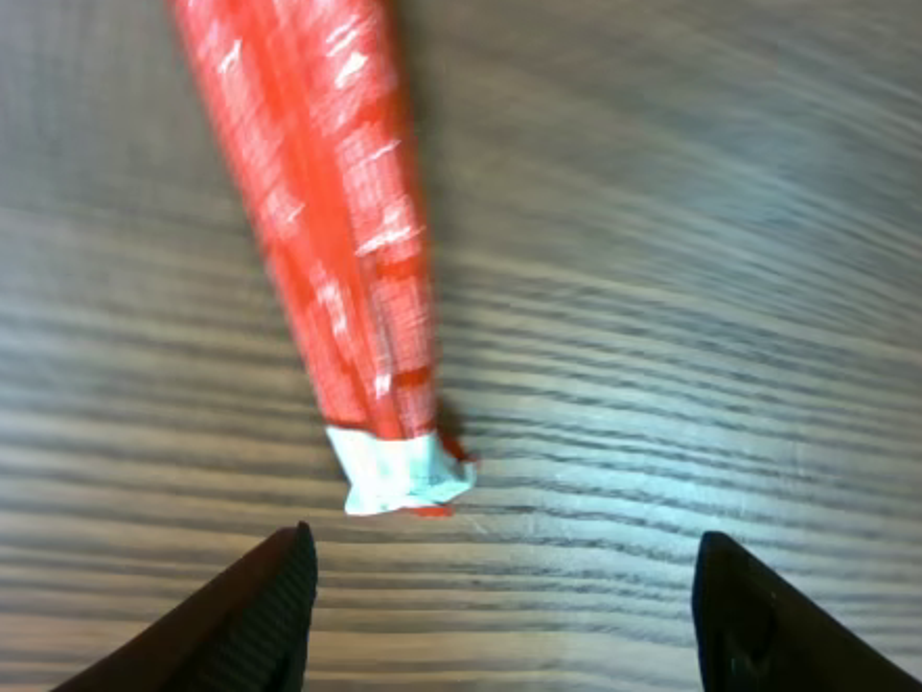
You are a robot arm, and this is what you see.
wrist-cam end effector alignment to the long red packet at (281, 1) (mm; count right and up as positive): -35, +72
fingertip plane to the long red packet at (281, 1) (mm): 43
